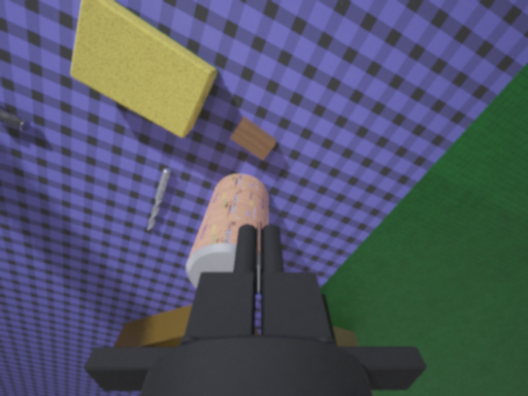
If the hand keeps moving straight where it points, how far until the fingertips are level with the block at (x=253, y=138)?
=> 13.4 centimeters
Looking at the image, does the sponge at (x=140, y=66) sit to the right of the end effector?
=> Nope
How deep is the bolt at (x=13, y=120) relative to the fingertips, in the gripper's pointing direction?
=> 14.4 centimeters
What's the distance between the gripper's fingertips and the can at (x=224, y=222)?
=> 7.5 centimeters
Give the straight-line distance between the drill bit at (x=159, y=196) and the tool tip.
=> 20.0 centimeters
